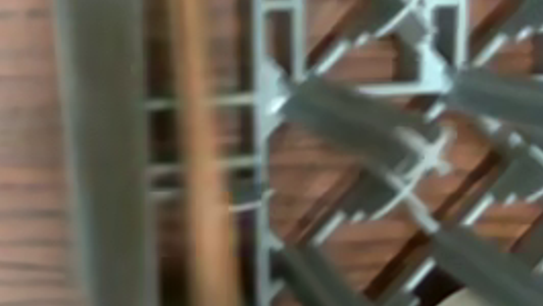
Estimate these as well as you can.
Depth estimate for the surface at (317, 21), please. ~20.5 cm
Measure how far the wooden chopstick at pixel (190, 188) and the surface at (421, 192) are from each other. ~8.2 cm
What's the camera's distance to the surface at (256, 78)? ~19.7 cm
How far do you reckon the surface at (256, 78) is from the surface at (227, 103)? ~1.1 cm
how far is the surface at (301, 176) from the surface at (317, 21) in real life ~4.9 cm
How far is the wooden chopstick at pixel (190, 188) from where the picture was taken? ~20.1 cm
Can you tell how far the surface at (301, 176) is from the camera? ~21.5 cm
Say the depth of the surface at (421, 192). ~23.0 cm
